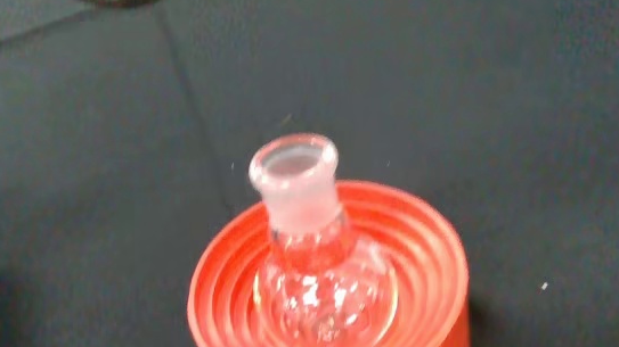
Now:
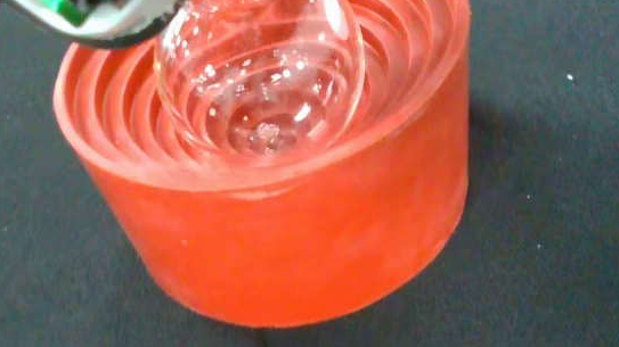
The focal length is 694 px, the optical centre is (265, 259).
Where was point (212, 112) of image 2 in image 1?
[293, 324]
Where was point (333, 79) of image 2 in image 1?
[378, 306]
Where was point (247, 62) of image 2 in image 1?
[318, 297]
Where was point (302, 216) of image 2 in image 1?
out of view
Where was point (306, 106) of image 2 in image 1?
[358, 321]
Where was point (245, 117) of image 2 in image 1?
[317, 327]
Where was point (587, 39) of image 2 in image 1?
[560, 252]
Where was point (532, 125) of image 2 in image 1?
[517, 322]
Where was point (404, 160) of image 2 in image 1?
out of view
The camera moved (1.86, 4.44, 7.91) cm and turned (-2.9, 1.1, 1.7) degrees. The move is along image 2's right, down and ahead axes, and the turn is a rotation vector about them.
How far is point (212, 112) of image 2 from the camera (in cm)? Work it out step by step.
Match in image 1: (293, 324)
Lens distortion: small
With the camera's turn undone = (293, 324) rotated by (2.9, -1.1, -1.7) degrees = (281, 288)
Disparity in y = 288 - 112 = 176 px
Pixels from centre = 288 - 259 = 29 px
Depth = (focal length * move down - pixels from centre * move ahead) / disparity = (694 * 4.44 - 29 * 7.91) / 176 = (3081.36 - 229.39) / 176 = 2851.97 / 176 = 16.2 cm
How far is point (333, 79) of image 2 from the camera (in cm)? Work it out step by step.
Match in image 1: (378, 306)
Lens distortion: small
With the camera's turn undone = (378, 306) rotated by (2.9, -1.1, -1.7) degrees = (365, 268)
Disparity in y = 268 - 79 = 189 px
Pixels from centre = 268 - 259 = 9 px
Depth = (focal length * move down - pixels from centre * move ahead) / disparity = (694 * 4.44 - 9 * 7.91) / 189 = (3081.36 - 71.19) / 189 = 3010.17 / 189 = 15.9 cm
